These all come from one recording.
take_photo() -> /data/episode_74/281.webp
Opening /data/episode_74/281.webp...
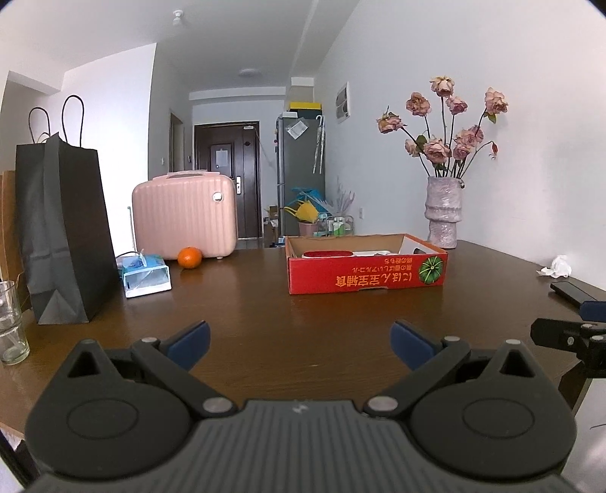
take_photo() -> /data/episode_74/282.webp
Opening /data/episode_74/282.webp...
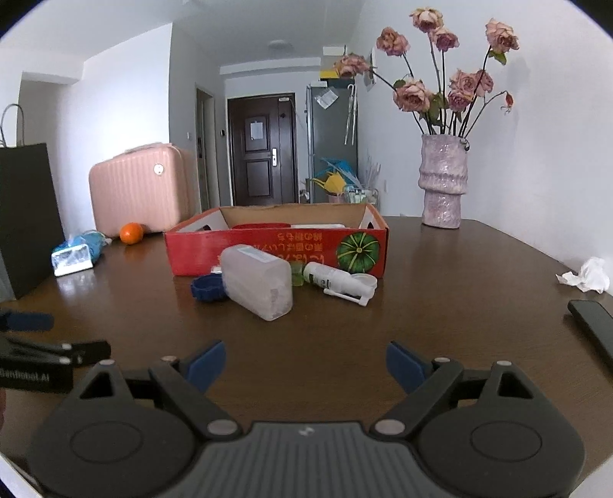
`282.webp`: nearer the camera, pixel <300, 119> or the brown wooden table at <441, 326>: The brown wooden table at <441, 326>
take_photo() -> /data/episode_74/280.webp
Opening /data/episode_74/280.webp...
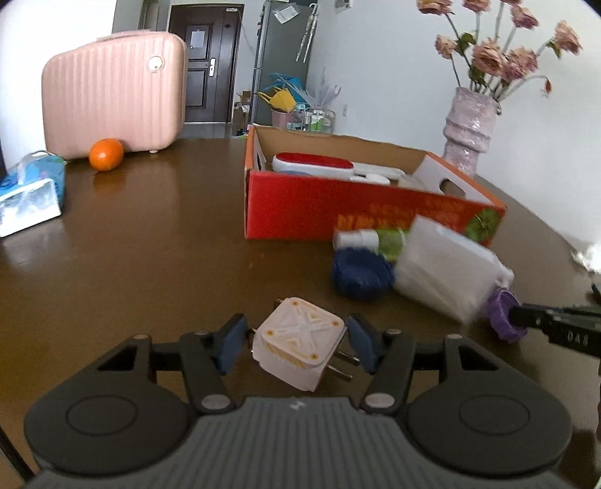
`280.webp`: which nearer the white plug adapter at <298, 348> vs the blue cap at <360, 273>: The white plug adapter
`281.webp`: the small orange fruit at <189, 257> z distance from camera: 679 mm
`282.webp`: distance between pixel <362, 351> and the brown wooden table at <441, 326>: 97 mm
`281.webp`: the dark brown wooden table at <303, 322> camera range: 419 mm
